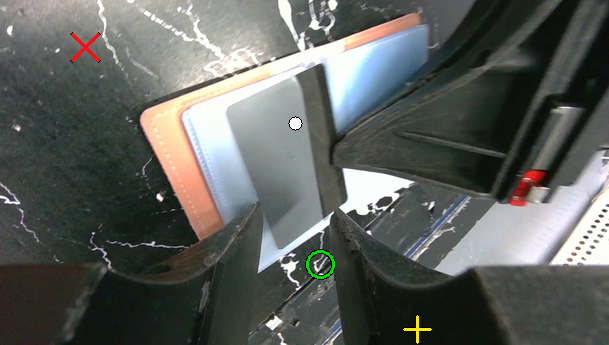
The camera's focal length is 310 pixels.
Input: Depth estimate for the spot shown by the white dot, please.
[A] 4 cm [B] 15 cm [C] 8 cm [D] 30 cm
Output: B
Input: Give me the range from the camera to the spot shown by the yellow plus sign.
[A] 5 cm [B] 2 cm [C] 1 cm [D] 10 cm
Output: A
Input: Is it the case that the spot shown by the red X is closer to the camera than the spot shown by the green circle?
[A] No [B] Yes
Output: B
